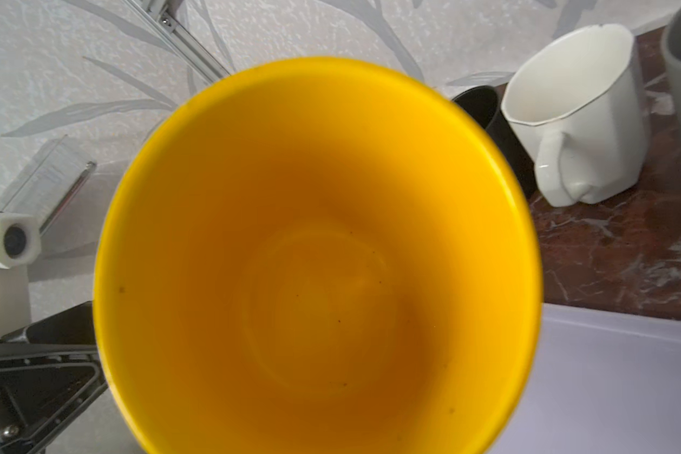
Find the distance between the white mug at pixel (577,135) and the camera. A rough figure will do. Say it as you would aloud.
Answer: Twenty-six centimetres
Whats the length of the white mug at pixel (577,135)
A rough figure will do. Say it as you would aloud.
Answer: Twelve centimetres
